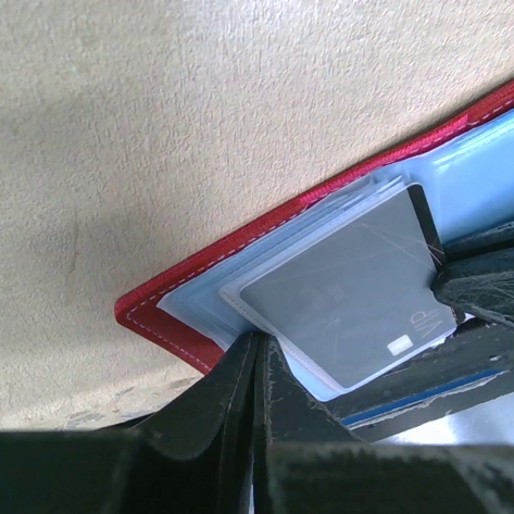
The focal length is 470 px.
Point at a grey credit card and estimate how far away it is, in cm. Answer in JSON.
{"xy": [347, 301], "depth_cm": 14.2}
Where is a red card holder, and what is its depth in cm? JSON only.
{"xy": [141, 317], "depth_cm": 12.6}
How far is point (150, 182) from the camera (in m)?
0.097
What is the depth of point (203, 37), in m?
0.078
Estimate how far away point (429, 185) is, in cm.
12.0
